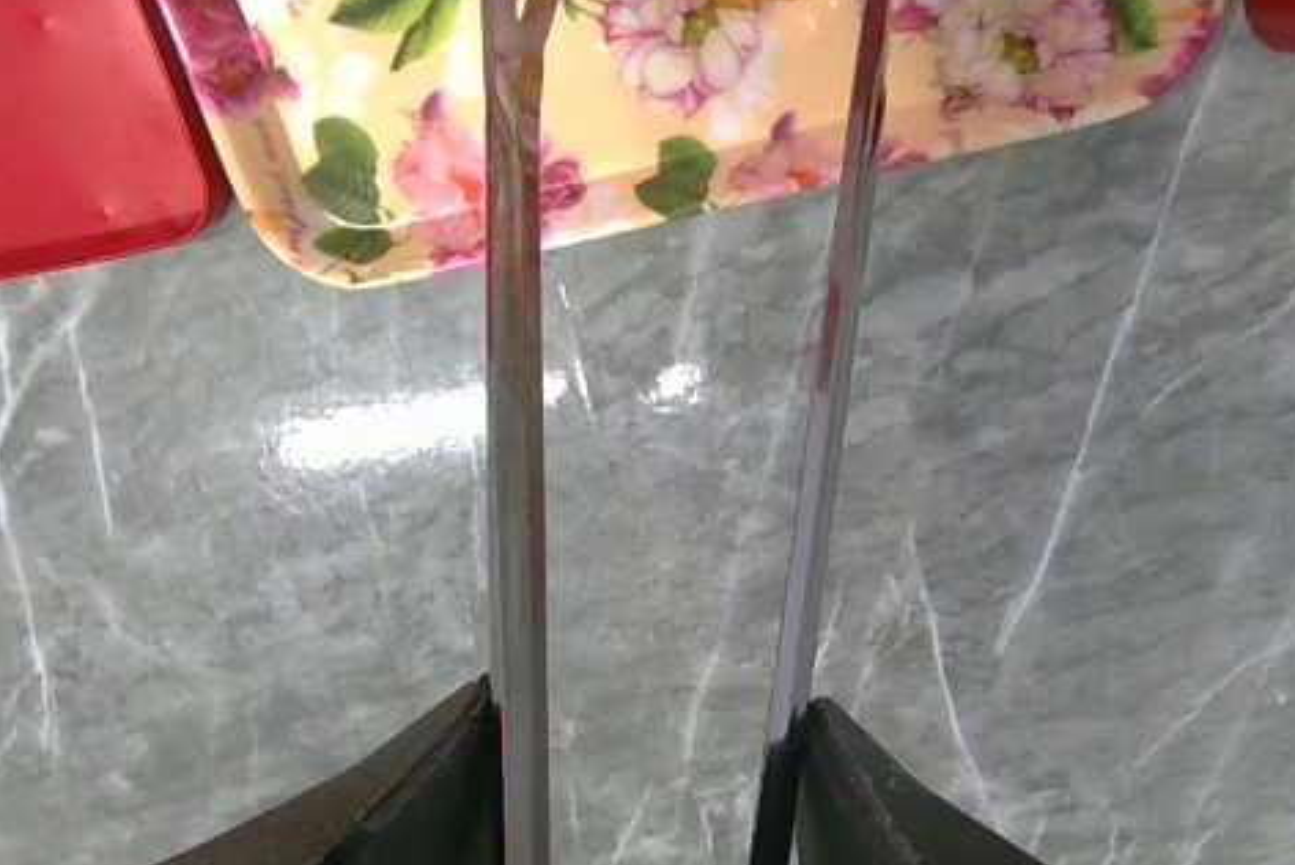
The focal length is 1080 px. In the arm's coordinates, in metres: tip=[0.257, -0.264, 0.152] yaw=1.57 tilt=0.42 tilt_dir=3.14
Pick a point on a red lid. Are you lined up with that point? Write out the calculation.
Red lid: at (12, 127)
Where the gripper would land: (676, 412)
Offset right in the image ≈ -0.155 m
Offset up in the image ≈ 0.068 m
Image right, in the arm's axes = (cos(yaw), sin(yaw)) = (cos(1.57), sin(1.57)) = (0.001, 1.000)
Image up, in the arm's axes = (-sin(yaw), cos(yaw)) = (-1.000, 0.001)
Move = offset right × image right + offset up × image up = -0.155 × (0.001, 1.000) + 0.068 × (-1.000, 0.001) = (-0.068, -0.155) m
Target = tip + move = (0.257, -0.264) + (-0.068, -0.155) = (0.189, -0.419) m
Distance to move = √((-0.068)² + (-0.155)²) = 0.169 m
Lined up (within 0.02 m)? 0.169 ≥ 0.02, so no
